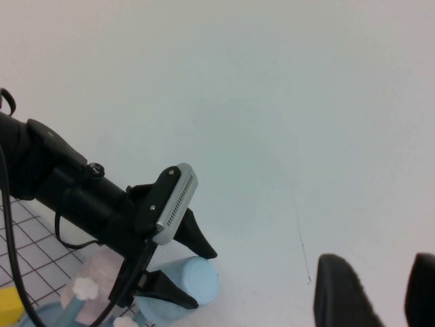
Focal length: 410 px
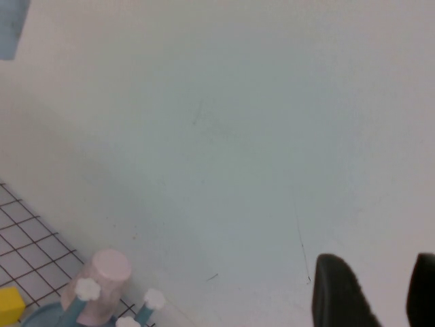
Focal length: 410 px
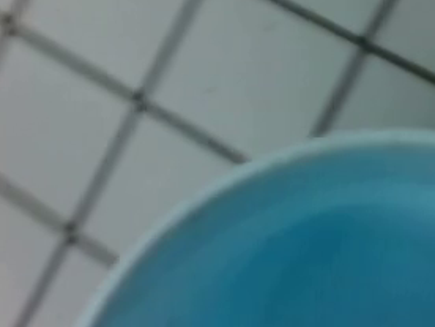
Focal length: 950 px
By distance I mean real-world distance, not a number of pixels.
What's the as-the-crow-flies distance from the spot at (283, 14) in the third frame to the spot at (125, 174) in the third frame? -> about 5.8 cm
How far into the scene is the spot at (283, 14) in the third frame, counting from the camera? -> about 23.7 cm
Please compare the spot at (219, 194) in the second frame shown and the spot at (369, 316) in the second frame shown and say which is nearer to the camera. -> the spot at (369, 316) in the second frame shown
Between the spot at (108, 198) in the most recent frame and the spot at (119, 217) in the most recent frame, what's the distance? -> about 0.6 cm
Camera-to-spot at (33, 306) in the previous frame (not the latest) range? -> about 52.1 cm
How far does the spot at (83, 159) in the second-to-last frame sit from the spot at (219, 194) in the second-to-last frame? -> about 22.3 cm
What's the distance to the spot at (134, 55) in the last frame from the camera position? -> about 25.2 cm
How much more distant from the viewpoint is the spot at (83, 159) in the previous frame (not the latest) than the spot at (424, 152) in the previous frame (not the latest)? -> about 20.8 cm
